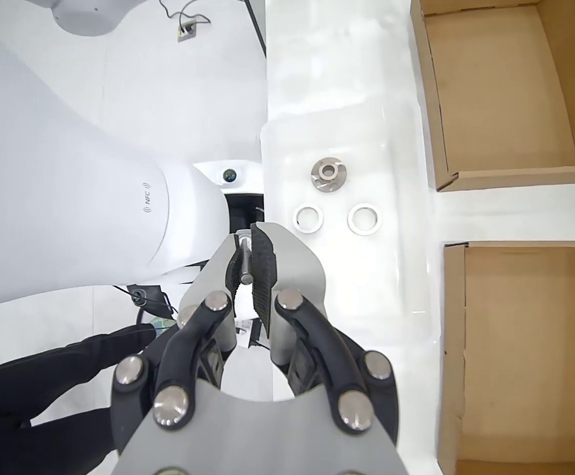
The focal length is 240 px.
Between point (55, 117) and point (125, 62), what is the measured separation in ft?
5.291

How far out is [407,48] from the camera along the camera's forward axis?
0.397 metres

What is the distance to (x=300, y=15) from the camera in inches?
17.24

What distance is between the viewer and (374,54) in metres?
0.407

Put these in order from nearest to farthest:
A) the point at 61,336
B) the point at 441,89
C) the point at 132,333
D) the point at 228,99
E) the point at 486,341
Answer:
the point at 486,341 < the point at 441,89 < the point at 132,333 < the point at 228,99 < the point at 61,336

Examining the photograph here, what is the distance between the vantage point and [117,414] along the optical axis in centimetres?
5.6

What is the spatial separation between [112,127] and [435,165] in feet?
5.420

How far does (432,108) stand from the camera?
14.09 inches

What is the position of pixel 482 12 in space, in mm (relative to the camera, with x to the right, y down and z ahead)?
(318, -364, 378)

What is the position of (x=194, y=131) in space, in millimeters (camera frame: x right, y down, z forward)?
(-470, -526, 1191)

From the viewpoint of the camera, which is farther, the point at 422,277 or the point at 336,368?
the point at 422,277

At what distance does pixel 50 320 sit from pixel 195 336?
6.722 ft

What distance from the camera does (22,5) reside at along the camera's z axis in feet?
5.643

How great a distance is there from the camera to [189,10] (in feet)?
4.077

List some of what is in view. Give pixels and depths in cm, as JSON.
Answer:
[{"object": "metal flanged hub", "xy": [328, 172], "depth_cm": 40.2}]

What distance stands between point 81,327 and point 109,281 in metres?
1.508

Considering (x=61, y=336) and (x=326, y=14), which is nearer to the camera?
(x=326, y=14)

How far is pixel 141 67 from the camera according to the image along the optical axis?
1.291 m
